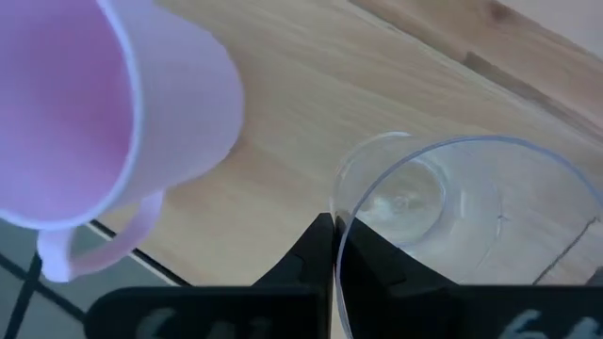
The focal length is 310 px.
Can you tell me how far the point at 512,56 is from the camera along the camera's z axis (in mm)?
265

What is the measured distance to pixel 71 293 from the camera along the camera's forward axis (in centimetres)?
160.1

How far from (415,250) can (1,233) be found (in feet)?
7.362

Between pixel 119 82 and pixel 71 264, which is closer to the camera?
pixel 71 264

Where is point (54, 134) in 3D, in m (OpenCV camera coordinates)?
(-0.105, -0.016, 0.126)

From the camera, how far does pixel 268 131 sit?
171 mm

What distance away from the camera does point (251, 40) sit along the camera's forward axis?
0.537 feet

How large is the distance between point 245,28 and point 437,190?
0.430 ft

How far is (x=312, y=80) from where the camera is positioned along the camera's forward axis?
0.528 ft

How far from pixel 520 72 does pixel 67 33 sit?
0.322 meters

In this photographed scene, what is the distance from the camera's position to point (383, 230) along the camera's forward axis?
162mm

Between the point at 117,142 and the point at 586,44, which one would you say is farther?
the point at 586,44

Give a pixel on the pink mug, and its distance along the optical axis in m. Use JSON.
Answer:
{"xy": [112, 104], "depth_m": 0.155}

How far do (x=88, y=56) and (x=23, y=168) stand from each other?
5.7 cm

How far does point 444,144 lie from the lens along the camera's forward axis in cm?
15.1

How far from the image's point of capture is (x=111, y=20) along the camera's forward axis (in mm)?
81

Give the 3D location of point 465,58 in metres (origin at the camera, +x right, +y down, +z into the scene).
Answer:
(0.146, -0.103, 0.273)

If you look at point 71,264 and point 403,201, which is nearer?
point 71,264
